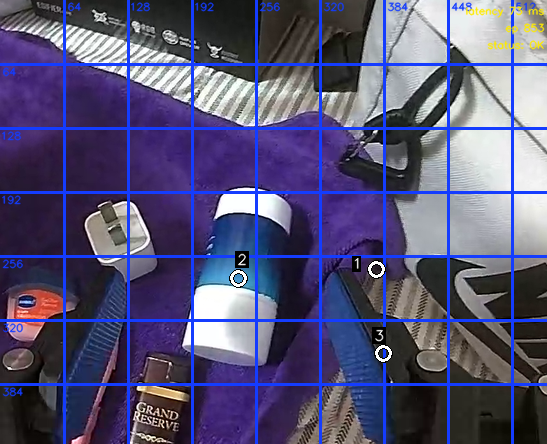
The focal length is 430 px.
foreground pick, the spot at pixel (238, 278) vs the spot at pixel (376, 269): spot at pixel (238, 278)
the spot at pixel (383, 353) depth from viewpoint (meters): 0.084
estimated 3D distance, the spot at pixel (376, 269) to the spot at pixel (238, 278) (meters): 0.082
